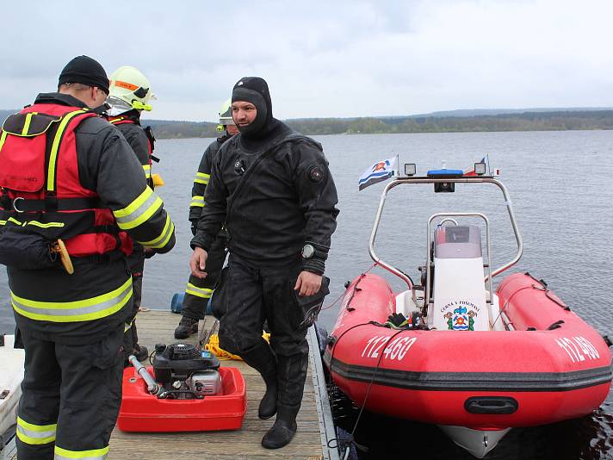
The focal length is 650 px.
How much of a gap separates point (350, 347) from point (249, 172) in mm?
1917

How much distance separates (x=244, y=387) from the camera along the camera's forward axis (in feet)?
10.7

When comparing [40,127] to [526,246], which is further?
[526,246]

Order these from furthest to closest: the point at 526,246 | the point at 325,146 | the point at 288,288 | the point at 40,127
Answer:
the point at 325,146, the point at 526,246, the point at 288,288, the point at 40,127

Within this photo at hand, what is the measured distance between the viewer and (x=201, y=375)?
3274 mm

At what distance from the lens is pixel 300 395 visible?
3.16 meters

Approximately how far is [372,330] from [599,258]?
29.0 feet

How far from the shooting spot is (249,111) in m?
2.89

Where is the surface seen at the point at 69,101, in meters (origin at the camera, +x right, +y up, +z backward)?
(-0.83, 0.45, -2.31)

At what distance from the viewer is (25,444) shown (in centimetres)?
240

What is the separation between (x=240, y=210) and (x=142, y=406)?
106cm

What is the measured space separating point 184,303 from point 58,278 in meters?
2.28

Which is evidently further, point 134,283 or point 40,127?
point 134,283

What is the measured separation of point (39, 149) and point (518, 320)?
440 cm

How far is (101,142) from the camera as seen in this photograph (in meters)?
2.18

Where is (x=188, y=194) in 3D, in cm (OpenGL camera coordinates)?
(-405, 122, -2247)

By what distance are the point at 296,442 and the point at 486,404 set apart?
1.25 m

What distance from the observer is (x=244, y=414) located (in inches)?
130

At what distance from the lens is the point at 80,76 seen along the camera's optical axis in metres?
2.32

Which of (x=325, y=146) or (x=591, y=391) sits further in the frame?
(x=325, y=146)

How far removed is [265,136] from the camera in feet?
9.75

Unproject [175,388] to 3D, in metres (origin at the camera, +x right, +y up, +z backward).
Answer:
(-0.65, -0.79, -3.27)

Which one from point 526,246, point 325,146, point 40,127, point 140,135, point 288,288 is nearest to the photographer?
point 40,127
